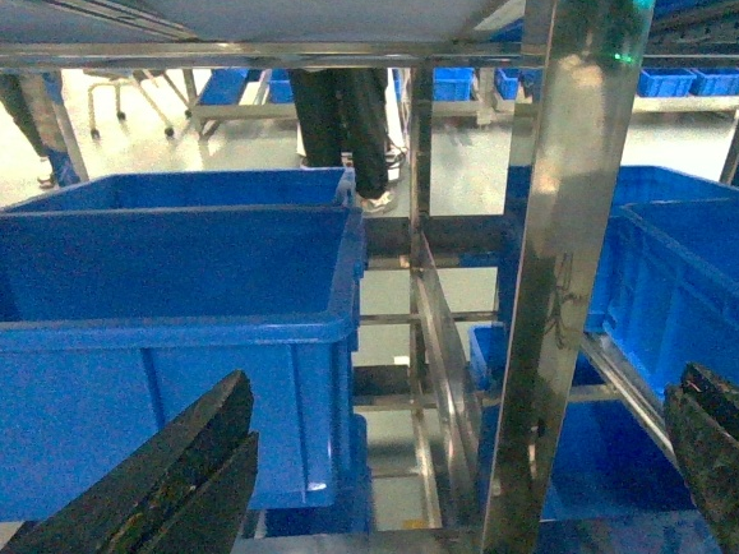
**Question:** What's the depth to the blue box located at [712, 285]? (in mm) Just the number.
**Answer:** 434

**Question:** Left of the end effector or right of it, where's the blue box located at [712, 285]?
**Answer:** right

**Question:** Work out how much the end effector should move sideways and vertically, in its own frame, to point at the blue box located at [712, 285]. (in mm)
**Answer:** 240 right, 170 down

